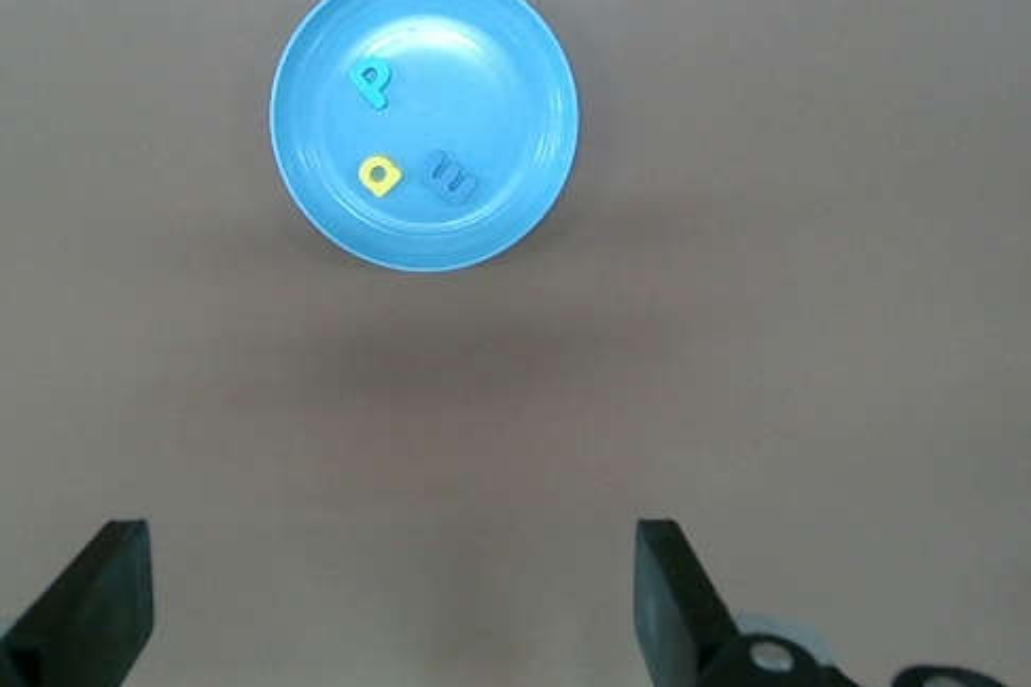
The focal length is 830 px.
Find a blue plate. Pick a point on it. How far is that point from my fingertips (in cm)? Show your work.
Where the fingertips would meet: at (396, 538), depth ≈ 16.4 cm
Blue plate: at (484, 62), depth ≈ 53.7 cm
Forward = object depth - fingertip depth = 53.7 - 16.4 = 37.3 cm
Right of the fingertips ≈ 3.4 cm
Down from the fingertips ≈ -17.0 cm
Total distance = √(forward² + right² + down²) = √(37.3² + 3.4² + (-17.0)²) = 41.1 cm
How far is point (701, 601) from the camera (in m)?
0.12
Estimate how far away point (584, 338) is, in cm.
58.3
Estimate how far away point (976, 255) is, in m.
0.57
